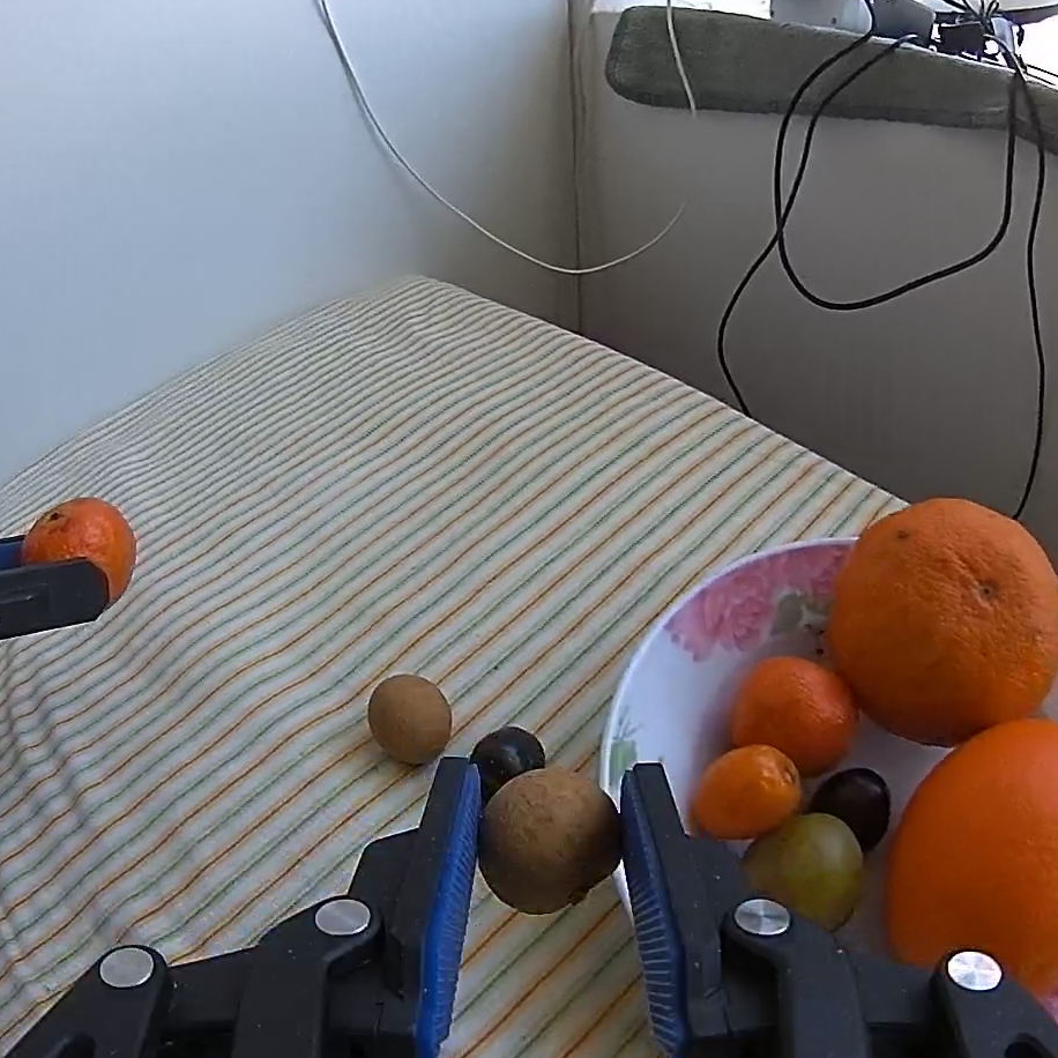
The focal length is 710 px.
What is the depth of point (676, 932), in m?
0.08
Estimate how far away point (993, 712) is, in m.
0.16
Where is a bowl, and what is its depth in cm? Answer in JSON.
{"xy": [661, 642], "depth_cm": 20.2}
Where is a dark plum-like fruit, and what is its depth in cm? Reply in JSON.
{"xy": [505, 754], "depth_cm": 19.3}
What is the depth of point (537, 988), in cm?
16.5
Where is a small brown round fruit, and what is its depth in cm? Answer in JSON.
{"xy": [549, 836], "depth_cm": 10.8}
